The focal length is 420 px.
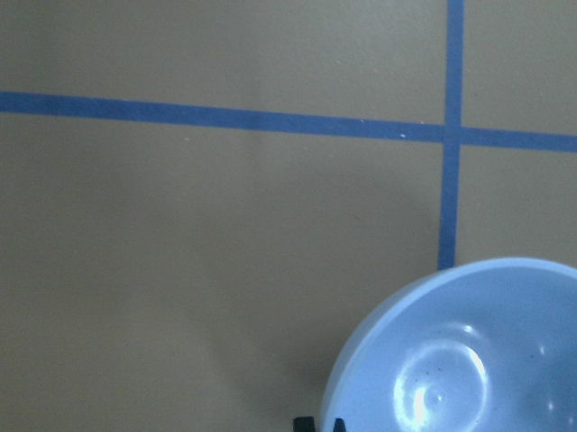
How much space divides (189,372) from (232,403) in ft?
0.09

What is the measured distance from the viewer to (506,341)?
198 mm

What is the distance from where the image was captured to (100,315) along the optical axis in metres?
0.20

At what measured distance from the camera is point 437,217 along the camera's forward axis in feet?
0.75

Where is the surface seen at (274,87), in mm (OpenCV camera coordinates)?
(-7, -67, 215)

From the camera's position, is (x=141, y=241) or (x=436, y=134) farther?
(x=436, y=134)

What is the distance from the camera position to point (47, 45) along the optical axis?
7.79 inches

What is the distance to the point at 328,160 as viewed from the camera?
220 mm

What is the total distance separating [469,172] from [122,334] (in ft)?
0.66

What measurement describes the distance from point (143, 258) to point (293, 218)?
0.253ft

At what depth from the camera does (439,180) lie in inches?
9.04

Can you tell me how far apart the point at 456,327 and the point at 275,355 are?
0.297ft

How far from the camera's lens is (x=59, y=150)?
199mm

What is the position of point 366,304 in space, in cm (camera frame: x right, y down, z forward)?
(4.2, 4.6, 22.3)

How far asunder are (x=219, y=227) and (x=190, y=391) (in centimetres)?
8.3

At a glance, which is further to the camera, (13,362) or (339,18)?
(339,18)

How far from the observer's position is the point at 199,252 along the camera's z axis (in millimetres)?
210

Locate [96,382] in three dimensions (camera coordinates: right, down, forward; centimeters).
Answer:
(-9.3, 8.0, 20.2)

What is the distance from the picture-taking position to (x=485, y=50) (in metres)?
0.23

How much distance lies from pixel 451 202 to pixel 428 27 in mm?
97
